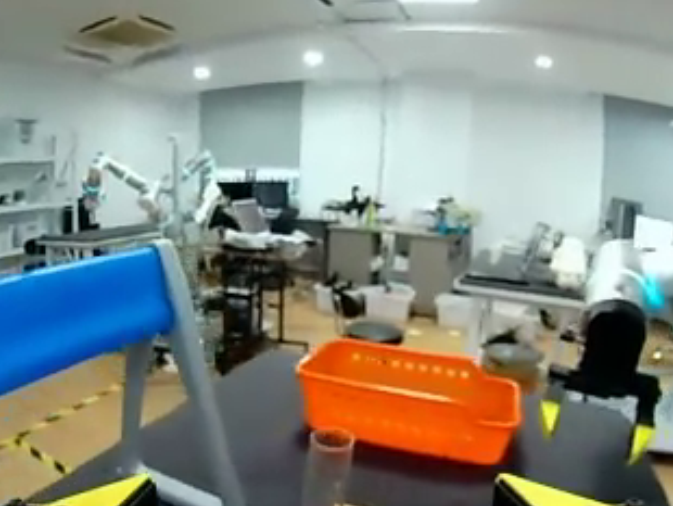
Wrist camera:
Which one's further back, pixel (476, 329) or pixel (7, 220)? -> pixel (7, 220)
Which is more close to camera, pixel (113, 42) or pixel (409, 135)? -> pixel (113, 42)
please estimate depth for pixel (255, 296)
Roughly is fine. -> 3.1 meters
Estimate the camera's range to pixel (189, 163). Roughly is fine. -> 3.5 meters
